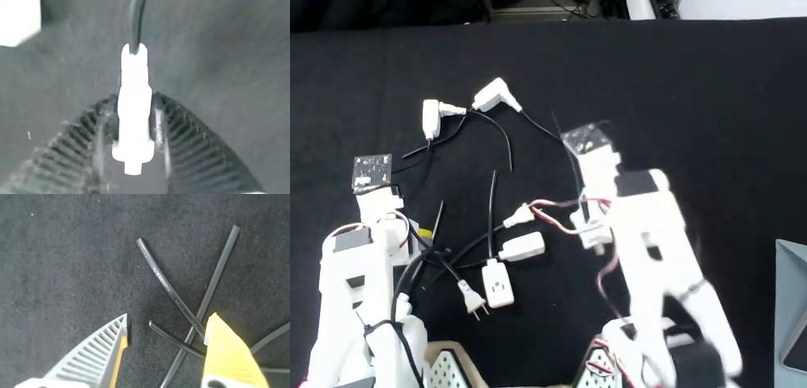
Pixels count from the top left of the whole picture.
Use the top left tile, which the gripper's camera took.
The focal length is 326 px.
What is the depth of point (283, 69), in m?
0.172
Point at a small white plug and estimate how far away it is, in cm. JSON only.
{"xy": [135, 107], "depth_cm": 11.6}
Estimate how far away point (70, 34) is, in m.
0.167
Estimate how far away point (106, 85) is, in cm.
17.7
